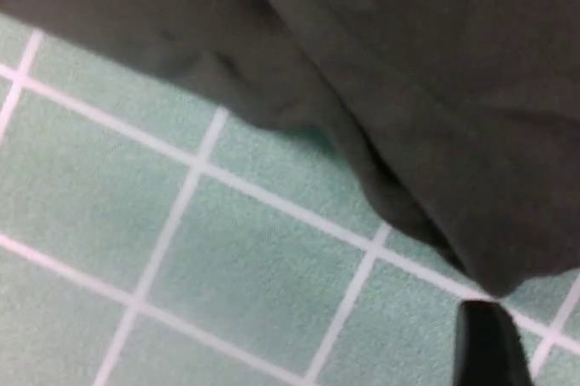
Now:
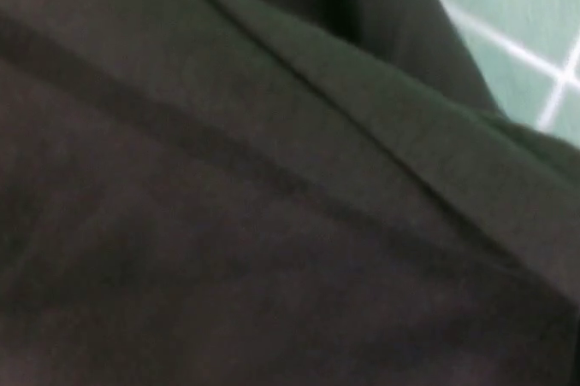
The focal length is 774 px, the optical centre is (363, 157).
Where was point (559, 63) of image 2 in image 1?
out of view
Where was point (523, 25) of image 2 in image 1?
out of view
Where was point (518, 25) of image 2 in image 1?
out of view
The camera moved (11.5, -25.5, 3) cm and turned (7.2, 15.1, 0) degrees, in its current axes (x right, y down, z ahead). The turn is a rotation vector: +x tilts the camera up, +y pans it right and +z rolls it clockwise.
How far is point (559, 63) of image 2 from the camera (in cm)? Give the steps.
Match in image 1: out of view, so can't triangulate
Depth by eye ≈ 19.3 cm
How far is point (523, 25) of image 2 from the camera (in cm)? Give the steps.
Match in image 1: out of view, so can't triangulate
Depth by eye ≈ 19.1 cm
